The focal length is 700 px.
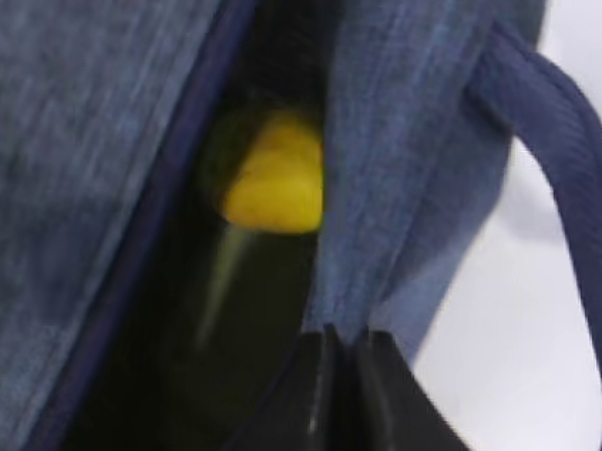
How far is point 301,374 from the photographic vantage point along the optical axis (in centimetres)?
9.9

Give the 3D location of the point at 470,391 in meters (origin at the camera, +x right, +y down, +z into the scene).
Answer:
(0.077, 0.076, 0.314)

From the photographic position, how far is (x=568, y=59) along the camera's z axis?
13.14 inches

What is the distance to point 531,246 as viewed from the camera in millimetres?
319

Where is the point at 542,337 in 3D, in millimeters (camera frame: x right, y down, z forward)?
(110, 51, 311)

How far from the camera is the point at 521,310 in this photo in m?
0.315

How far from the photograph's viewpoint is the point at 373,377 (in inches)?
3.83

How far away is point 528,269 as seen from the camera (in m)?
0.318

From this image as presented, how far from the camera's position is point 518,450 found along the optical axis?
1.003 feet

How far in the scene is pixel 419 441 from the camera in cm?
8.2

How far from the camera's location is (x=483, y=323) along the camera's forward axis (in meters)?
0.318

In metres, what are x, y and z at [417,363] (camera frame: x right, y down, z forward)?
(0.054, 0.064, 0.320)
